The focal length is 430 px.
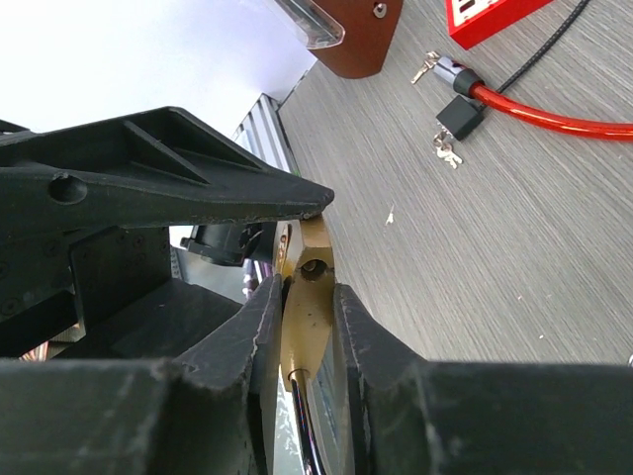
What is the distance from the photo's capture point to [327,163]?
583 mm

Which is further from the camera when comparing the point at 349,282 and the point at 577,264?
the point at 349,282

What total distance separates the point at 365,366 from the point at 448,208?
36.9cm

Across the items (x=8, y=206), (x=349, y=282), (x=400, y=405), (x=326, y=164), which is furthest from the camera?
(x=326, y=164)

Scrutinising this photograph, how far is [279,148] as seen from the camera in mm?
681

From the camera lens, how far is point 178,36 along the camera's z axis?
64.9 centimetres

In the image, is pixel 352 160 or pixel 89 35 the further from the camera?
pixel 89 35

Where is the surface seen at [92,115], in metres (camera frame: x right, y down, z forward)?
(-0.373, -0.203, 0.709)

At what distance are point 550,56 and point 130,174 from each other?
378 mm

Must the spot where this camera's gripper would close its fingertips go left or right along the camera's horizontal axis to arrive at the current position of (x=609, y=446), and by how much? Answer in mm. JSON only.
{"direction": "right", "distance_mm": 23}

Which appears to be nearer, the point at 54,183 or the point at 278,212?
the point at 54,183

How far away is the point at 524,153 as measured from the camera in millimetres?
373

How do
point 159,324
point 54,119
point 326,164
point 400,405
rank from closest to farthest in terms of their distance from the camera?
point 400,405, point 159,324, point 326,164, point 54,119

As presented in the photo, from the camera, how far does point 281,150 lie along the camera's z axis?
26.58 inches

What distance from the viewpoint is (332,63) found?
21.95 inches

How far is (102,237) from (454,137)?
1.132ft

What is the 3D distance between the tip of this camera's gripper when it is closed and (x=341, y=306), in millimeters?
36

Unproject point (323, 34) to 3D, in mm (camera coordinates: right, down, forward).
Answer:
(9, -245, 514)

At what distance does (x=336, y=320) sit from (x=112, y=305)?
11.4 cm

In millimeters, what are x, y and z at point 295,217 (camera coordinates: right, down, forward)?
(-7, -7, 144)

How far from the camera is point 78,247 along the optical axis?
160mm

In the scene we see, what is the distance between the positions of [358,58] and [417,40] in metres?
0.07

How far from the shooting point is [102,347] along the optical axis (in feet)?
0.56

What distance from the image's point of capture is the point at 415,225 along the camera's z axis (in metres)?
0.45

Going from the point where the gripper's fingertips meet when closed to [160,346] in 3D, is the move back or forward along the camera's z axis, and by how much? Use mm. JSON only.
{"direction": "forward", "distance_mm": 25}

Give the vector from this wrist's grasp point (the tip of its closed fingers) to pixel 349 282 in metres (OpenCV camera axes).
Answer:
(0.042, 0.036, 0.354)

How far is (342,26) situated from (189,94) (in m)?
0.34
